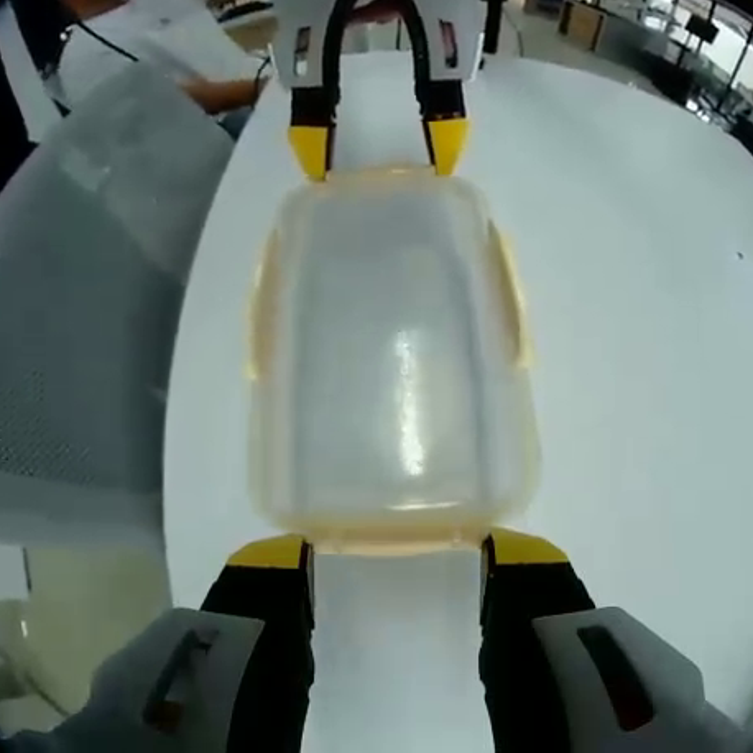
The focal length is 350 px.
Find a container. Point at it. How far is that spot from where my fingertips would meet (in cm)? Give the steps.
Where the fingertips would meet: pixel (424, 511), depth ≈ 12.8 cm
Container: pixel (395, 428), depth ≈ 17.2 cm
Ahead = object depth - fingertip depth = 17.2 - 12.8 = 4.4 cm
Right of the fingertips ≈ -1.1 cm
Down from the fingertips ≈ -2.6 cm
Distance = √(ahead² + right² + down²) = √(4.4² + (-1.1)² + (-2.6)²) = 5.2 cm
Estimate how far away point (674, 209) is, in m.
0.27
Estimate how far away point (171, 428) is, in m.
0.20
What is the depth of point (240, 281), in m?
0.24
